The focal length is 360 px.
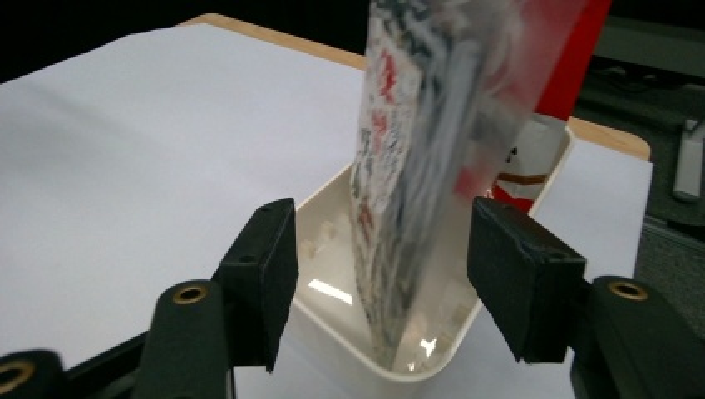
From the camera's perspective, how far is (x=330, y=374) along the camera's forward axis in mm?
236

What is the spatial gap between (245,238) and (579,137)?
1.527 feet

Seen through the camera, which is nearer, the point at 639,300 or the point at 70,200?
the point at 639,300

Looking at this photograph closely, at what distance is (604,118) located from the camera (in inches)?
61.14

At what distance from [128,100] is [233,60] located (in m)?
0.16

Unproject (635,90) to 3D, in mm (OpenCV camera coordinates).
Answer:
(1339, -514, 1692)

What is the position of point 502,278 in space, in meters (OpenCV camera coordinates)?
(0.034, 0.018, 0.081)

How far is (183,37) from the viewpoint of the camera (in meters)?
0.61

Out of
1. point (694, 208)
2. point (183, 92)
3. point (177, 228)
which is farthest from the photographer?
point (694, 208)

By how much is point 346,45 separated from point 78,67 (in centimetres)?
134.4

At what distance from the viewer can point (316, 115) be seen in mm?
447

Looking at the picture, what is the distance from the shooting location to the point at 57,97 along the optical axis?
480mm

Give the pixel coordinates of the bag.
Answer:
[424,167]

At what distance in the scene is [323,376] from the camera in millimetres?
236

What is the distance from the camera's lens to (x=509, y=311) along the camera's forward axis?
78 millimetres

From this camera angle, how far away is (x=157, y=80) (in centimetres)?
50.9

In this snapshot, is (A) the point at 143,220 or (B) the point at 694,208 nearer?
(A) the point at 143,220

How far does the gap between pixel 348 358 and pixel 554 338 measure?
13.4 centimetres
